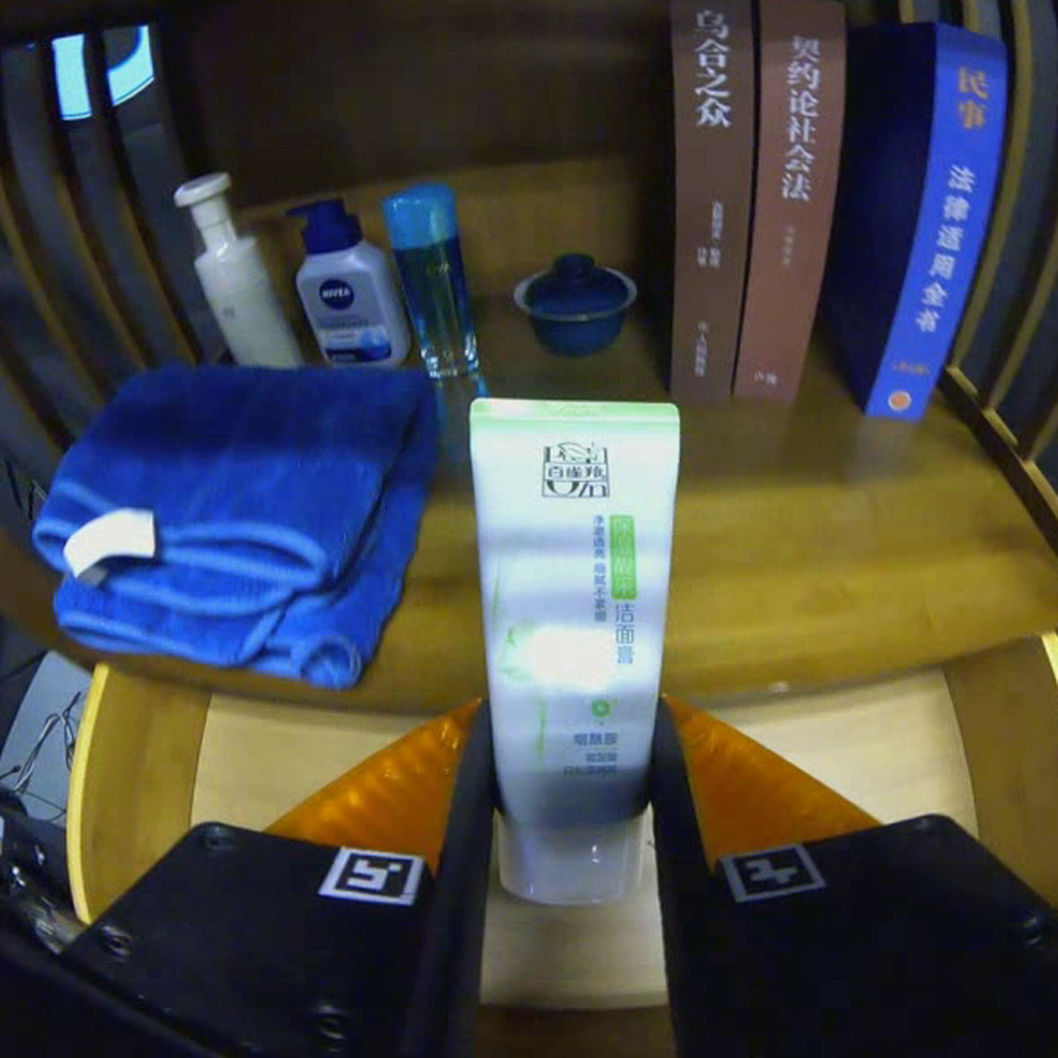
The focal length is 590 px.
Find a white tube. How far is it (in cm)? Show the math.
Position in the image: (572, 592)
Endpoints: (486, 652), (662, 652)
Size in the image = 662 - 486 = 176 px
Actual size ~ 3.6 cm
Distance = focal length * actual size / size in the image = 590 * 3.6 / 176 = 12.1 cm
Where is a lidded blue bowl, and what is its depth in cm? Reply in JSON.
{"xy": [576, 302], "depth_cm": 31.0}
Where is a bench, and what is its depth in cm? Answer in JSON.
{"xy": [850, 556], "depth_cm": 21.6}
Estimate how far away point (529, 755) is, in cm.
11.6
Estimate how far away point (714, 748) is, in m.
0.111
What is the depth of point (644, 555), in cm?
11.2
